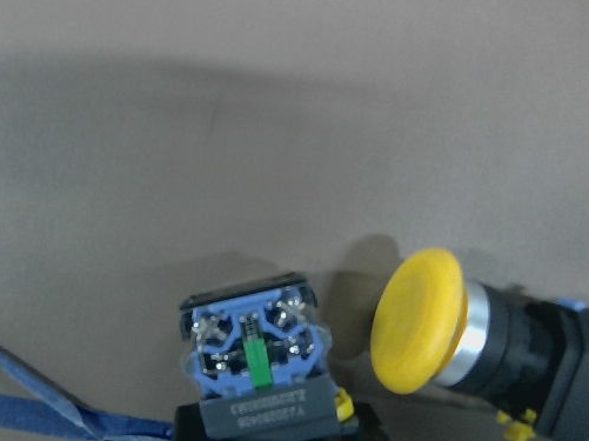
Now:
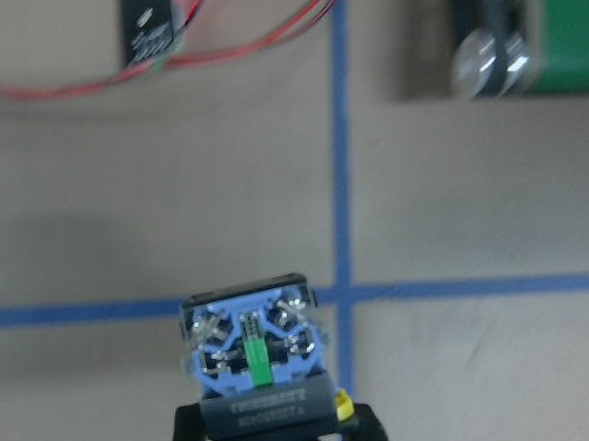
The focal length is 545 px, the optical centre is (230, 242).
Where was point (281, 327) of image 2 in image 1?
moved
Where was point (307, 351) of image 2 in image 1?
moved
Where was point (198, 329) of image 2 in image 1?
moved
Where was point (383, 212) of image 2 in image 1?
out of view
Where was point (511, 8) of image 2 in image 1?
out of view
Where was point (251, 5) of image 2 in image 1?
out of view
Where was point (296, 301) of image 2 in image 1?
moved
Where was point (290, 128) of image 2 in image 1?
out of view
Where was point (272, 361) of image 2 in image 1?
moved
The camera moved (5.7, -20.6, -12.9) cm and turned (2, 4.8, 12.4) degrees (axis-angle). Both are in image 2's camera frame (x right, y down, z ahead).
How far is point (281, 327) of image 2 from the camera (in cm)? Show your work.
In image 1: it moved, so can't triangulate
Depth ≈ 14.5 cm
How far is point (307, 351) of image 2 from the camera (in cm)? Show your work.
In image 1: it moved, so can't triangulate
Depth ≈ 14.3 cm
